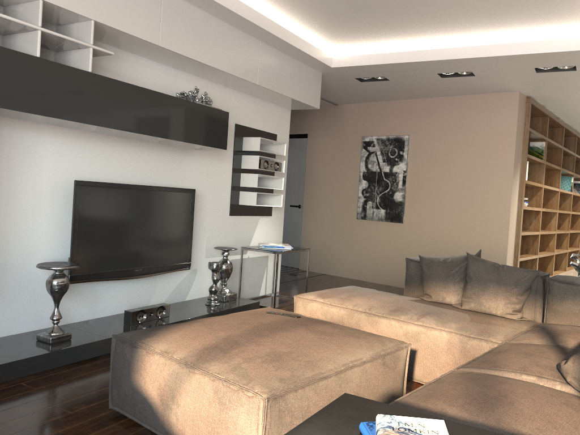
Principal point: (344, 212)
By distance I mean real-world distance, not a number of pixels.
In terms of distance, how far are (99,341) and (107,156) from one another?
1337mm

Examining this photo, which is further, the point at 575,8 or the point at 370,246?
the point at 370,246

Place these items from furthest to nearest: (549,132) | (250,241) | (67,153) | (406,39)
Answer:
(549,132) > (250,241) > (406,39) > (67,153)

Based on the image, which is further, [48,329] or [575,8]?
[575,8]

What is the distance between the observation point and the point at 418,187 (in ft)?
21.3

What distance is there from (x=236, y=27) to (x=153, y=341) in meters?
2.92

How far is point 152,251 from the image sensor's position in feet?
12.8

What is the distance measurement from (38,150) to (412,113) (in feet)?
14.8

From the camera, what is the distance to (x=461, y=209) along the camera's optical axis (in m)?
6.14

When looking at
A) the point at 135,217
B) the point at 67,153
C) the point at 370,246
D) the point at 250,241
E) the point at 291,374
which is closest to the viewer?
the point at 291,374

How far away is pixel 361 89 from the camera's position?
6.24 meters

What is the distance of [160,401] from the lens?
2.09m

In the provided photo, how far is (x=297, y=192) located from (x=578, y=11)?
15.9 feet

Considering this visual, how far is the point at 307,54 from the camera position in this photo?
4.88m

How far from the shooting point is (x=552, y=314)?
3245 millimetres

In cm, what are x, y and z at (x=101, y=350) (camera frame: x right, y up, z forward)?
(-154, -87, 316)

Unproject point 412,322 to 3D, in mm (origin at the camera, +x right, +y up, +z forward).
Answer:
(412, -672, 3060)

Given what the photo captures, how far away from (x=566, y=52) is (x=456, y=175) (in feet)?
7.13

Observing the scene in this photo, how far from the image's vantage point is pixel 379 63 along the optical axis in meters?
5.04

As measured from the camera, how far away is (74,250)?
3318mm

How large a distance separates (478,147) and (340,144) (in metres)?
2.11

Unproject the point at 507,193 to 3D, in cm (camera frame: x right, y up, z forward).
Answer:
(189, 22, 581)

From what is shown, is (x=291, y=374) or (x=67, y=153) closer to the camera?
(x=291, y=374)
